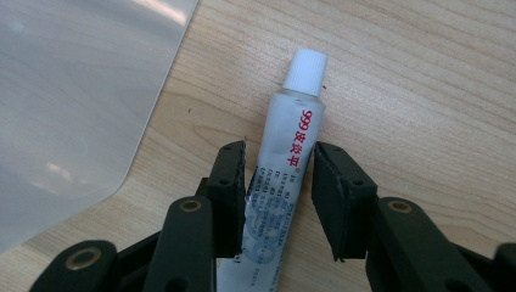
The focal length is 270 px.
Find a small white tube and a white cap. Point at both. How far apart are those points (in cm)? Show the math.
Small white tube: pixel (247, 273), depth ≈ 9.4 cm
White cap: pixel (306, 76), depth ≈ 8.9 cm
Difference across the image ≈ 7.1 cm
Depth difference = 9.4 - 8.9 = 0.5 cm
Distance = sqrt(difference across the image^2 + depth difference^2) = sqrt(7.1^2 + 0.5^2) = 7.1 cm
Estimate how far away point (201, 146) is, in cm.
12.5
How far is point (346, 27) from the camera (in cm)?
11.4
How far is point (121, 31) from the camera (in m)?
0.120
